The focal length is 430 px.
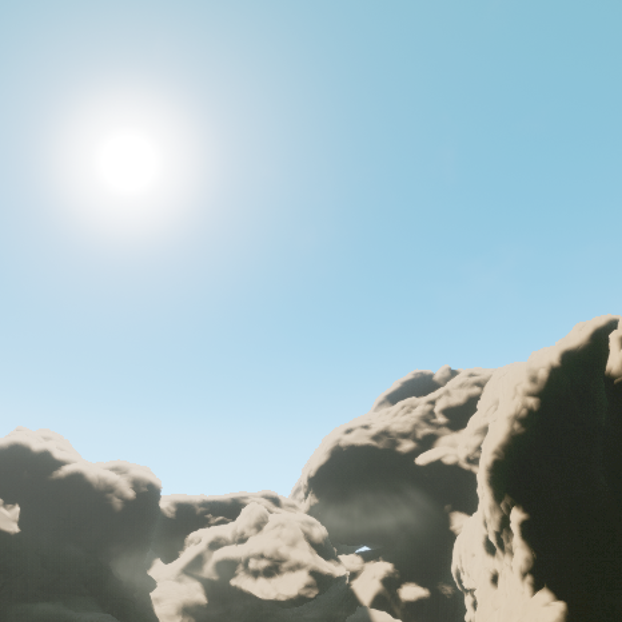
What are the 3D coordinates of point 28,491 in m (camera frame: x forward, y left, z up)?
(60.77, 44.08, -28.46)

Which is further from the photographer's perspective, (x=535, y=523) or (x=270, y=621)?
(x=270, y=621)

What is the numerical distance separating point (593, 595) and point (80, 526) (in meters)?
68.0

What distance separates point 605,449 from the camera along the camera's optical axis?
29.2 m

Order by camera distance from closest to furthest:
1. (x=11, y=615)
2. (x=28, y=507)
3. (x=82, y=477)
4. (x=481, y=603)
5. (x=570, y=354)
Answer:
(x=570, y=354) → (x=481, y=603) → (x=11, y=615) → (x=28, y=507) → (x=82, y=477)

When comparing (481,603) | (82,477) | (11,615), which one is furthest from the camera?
(82,477)

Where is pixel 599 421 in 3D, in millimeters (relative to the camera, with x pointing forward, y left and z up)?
(32045, -20305, -8118)

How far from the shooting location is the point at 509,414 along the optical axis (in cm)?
3472

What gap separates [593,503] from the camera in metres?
30.2

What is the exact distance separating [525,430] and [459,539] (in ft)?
92.1

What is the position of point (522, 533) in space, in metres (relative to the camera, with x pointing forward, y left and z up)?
(31.35, -15.02, -16.25)

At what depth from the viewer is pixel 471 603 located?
49.0 meters

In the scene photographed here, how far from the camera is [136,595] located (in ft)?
207

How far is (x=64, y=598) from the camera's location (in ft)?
175

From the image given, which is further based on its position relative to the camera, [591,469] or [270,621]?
[270,621]

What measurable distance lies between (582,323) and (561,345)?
10.4 ft

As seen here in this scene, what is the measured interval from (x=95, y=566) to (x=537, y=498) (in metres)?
61.8

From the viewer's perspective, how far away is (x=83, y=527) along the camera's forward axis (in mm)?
63640

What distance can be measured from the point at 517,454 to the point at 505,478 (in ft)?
6.64

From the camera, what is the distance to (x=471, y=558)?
48.9 metres

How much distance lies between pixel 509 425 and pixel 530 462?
3.10 metres

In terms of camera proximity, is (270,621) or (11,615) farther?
(270,621)

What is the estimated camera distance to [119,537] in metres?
64.6
